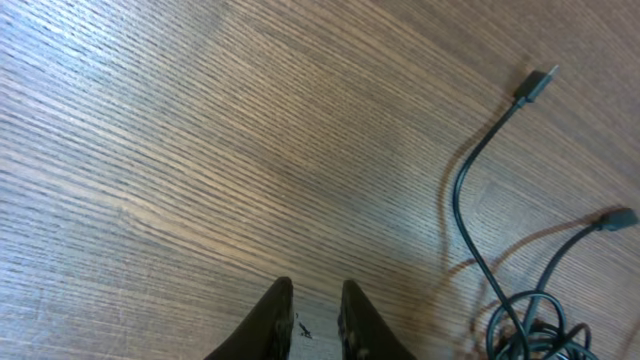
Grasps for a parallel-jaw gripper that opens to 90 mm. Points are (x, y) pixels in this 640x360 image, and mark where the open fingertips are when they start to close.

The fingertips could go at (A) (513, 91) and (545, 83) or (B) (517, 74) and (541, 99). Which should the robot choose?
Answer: B

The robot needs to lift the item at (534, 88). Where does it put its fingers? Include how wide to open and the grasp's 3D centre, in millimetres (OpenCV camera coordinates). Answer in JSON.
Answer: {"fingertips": [[514, 71], [542, 106]], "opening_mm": 30, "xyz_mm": [117, -52, 181]}

